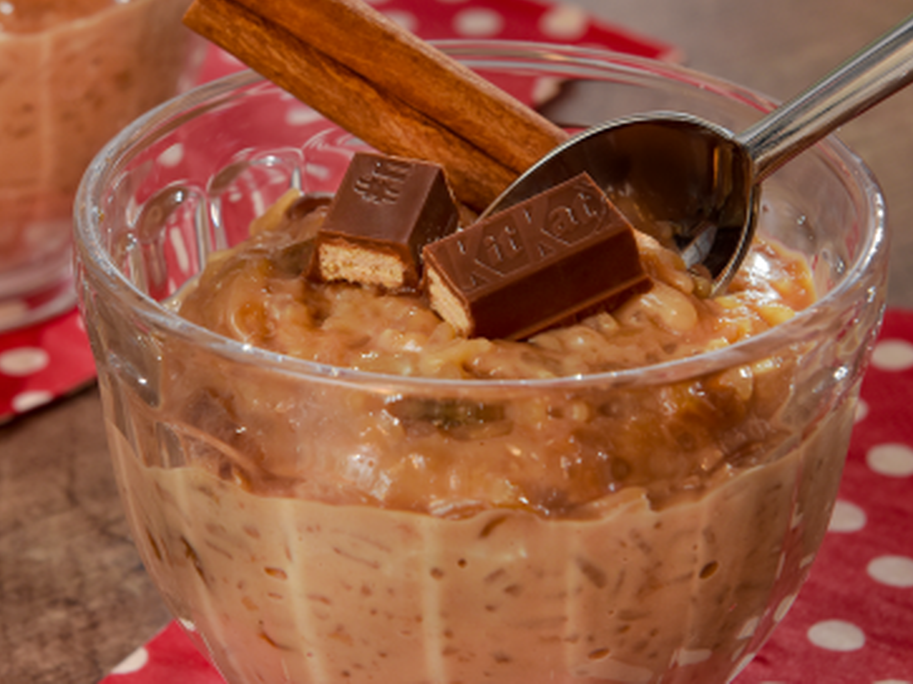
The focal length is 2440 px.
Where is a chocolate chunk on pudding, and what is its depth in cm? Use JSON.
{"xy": [383, 222], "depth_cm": 27.9}
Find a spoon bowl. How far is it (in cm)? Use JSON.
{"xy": [662, 184], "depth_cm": 29.7}
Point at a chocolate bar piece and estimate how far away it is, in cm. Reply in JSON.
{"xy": [534, 265], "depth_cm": 26.7}
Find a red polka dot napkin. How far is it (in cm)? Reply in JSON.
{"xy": [3, 368], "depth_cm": 37.2}
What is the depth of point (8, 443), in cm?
35.3
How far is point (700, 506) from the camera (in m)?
0.258
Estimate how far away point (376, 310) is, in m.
0.278
